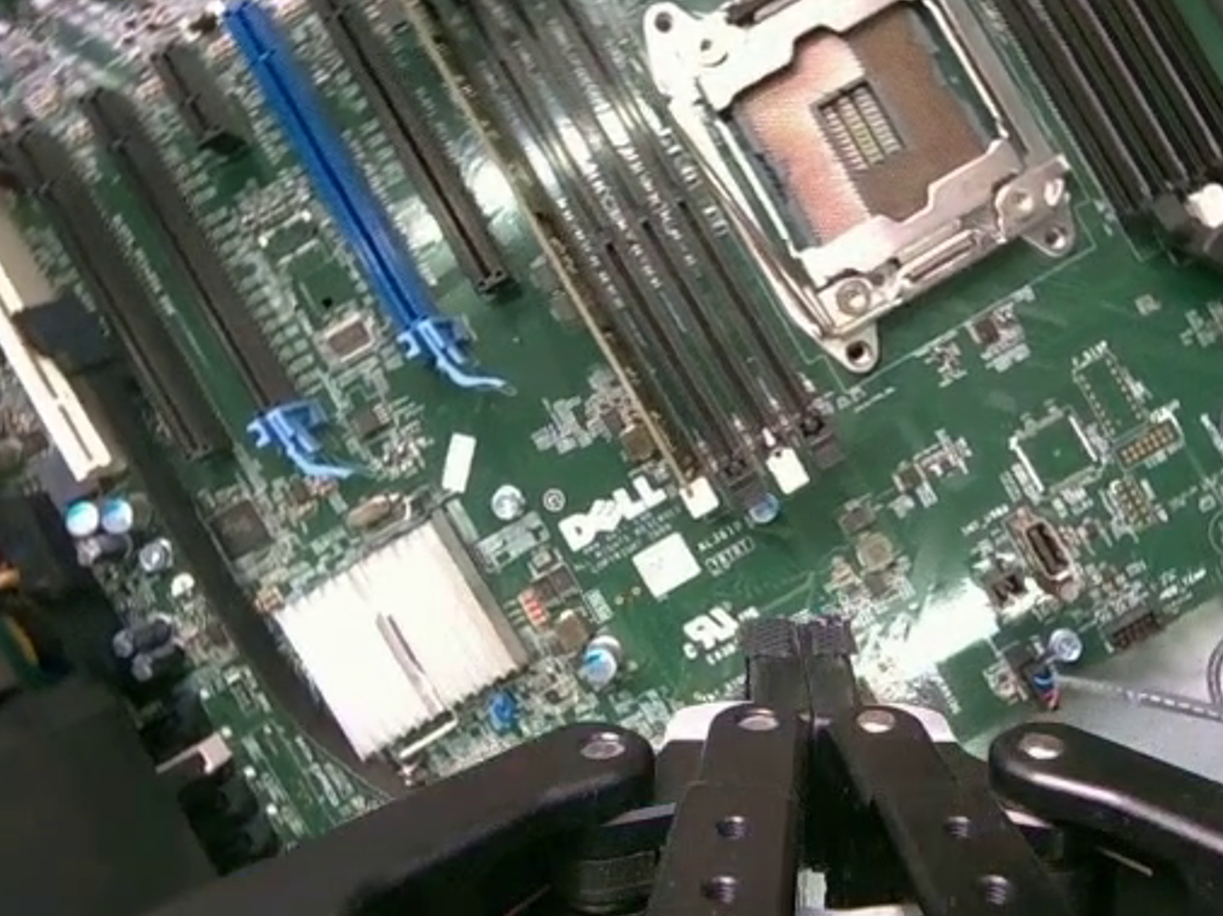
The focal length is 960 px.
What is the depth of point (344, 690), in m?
0.223
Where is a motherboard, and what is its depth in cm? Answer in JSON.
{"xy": [569, 235], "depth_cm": 23.2}
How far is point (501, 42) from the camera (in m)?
0.230
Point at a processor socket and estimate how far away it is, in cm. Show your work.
Location: (876, 151)
Endpoints: (723, 209), (991, 50)
Size in pixels = √((991 − 723)² + (209 − 50)²) = 312 px
Actual size ≈ 7.7 cm
Depth = focal length × actual size ÷ size in pixels = 960 × 7.7 ÷ 312 = 23.7 cm
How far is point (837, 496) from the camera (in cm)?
23.5
